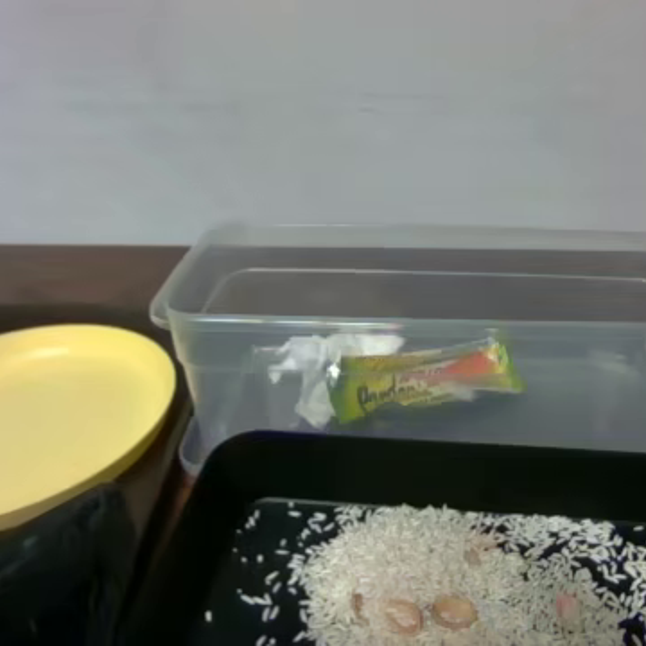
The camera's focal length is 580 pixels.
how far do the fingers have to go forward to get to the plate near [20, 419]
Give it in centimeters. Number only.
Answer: 23
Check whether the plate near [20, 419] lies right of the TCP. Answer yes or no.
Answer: no
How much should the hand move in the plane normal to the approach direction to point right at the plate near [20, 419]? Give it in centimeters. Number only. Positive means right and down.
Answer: [-25, 14]
